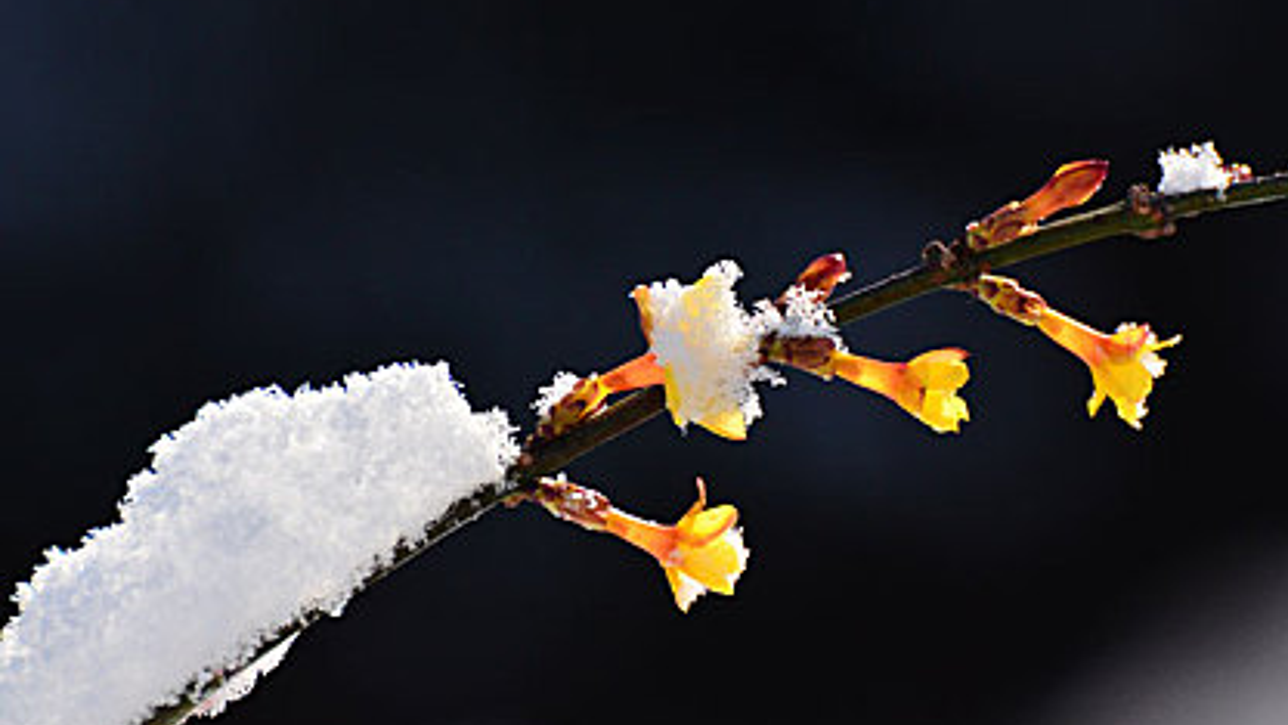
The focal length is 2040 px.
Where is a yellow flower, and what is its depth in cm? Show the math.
Pixel: (688, 546)
Endpoints: (602, 518), (741, 565)
Size in the image = √((741 − 602)² + (565 − 518)²) = 147 px
Actual size ≈ 1.7 cm
Depth = focal length × actual size / size in the image = 2040 × 1.7 / 147 = 23.6 cm
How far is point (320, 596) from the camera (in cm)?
20.6
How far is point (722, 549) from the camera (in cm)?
23.6
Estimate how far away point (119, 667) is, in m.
0.204
